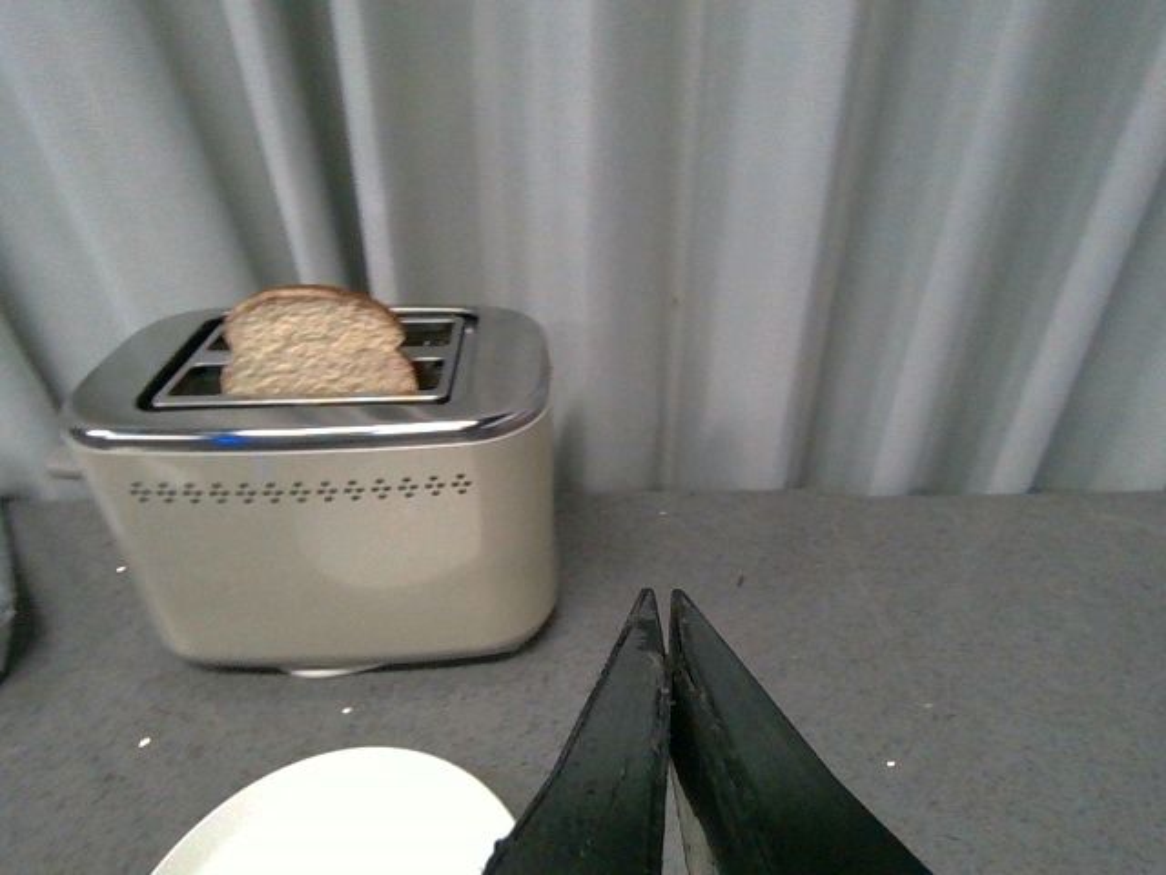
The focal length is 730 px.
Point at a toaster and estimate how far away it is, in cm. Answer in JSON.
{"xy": [314, 536], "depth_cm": 38.2}
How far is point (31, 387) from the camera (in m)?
0.55
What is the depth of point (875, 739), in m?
0.41
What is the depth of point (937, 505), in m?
0.60
